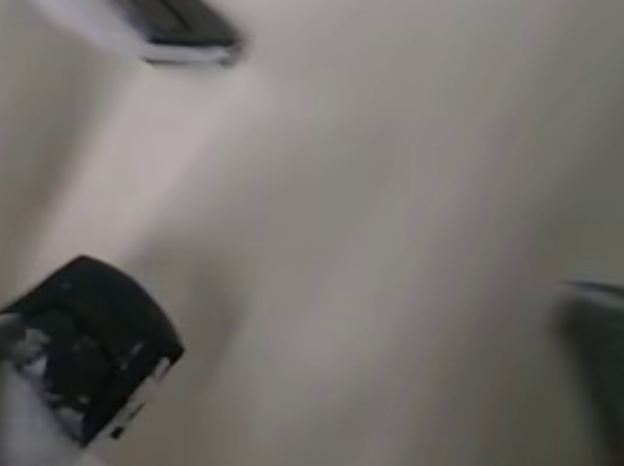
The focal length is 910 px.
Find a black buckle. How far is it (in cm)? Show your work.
Location: (93, 351)
Opposite edges: (45, 279), (141, 407)
Size in pixels = sqrt((141 - 45)^2 + (407 - 279)^2) = 160 px
True size: about 2.0 cm
Depth = focal length * true size / size in pixels = 910 * 2.0 / 160 = 11.4 cm
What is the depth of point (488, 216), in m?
0.109
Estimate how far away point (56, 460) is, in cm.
10.5
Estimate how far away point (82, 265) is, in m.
0.118
